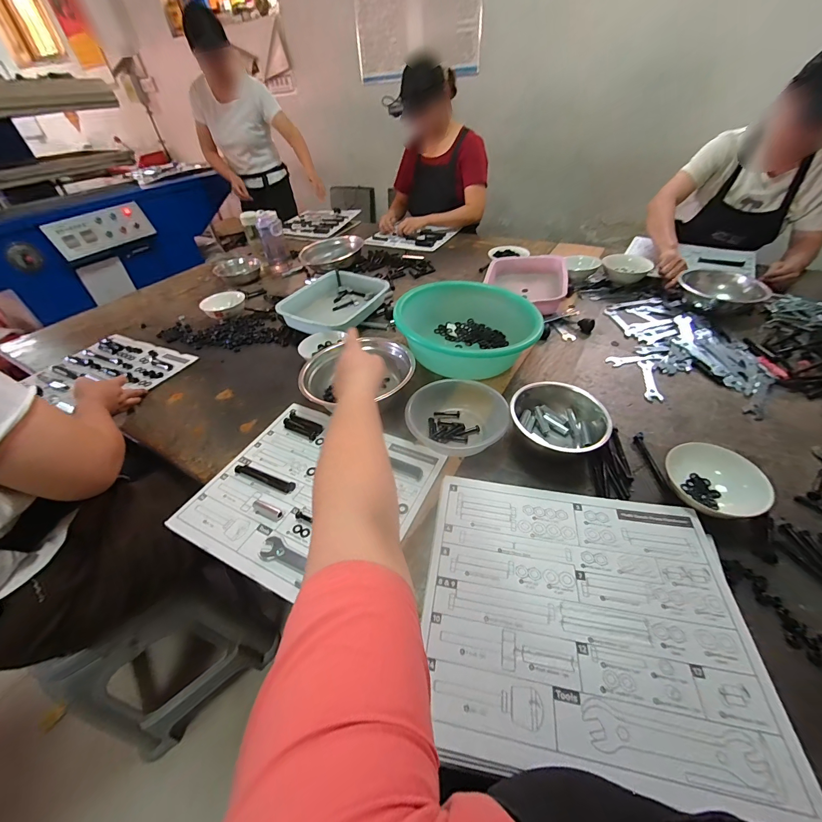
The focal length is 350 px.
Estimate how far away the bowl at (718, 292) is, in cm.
98.9
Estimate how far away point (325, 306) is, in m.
1.046
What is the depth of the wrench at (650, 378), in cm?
81.5
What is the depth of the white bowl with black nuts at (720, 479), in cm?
56.3
